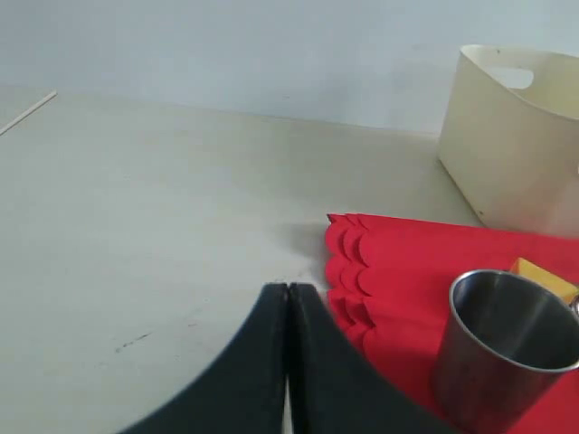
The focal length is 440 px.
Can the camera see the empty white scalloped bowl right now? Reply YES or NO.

NO

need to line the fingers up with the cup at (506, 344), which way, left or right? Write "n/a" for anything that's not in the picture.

Right

